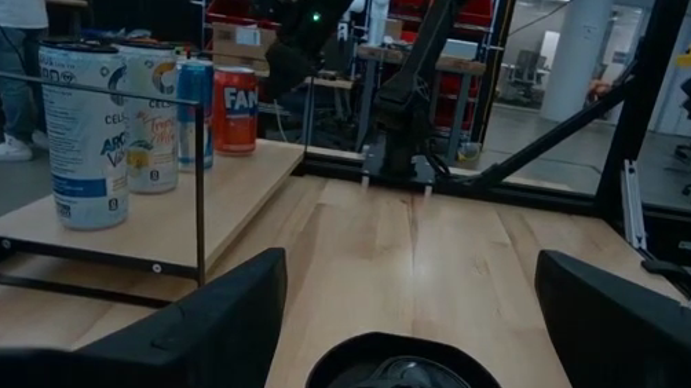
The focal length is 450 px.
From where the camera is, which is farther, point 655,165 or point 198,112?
point 655,165

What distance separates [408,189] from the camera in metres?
0.748

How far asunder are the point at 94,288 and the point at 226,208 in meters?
0.144

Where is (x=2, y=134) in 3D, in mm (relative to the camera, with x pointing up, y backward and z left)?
(426, -3373, 2439)

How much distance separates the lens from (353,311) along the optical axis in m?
0.411

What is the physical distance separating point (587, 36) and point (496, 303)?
4.454 metres

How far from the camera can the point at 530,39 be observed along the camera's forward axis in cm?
415.4

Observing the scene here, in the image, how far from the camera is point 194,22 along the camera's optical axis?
3.687 meters

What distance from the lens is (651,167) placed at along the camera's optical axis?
4560mm

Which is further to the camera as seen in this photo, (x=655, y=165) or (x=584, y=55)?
(x=655, y=165)

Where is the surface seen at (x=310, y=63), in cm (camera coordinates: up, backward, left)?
(16.3, -56.6, 4.3)

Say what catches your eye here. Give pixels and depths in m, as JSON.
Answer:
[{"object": "shelf", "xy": [201, 200], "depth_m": 0.354}]

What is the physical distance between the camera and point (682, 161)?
4.448 meters

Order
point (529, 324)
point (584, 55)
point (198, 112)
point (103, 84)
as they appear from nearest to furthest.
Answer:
point (198, 112) → point (103, 84) → point (529, 324) → point (584, 55)

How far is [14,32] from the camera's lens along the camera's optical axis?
2.578 m

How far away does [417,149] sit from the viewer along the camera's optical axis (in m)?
0.757

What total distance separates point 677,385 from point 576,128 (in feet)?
2.331

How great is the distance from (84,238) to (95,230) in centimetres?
1.6
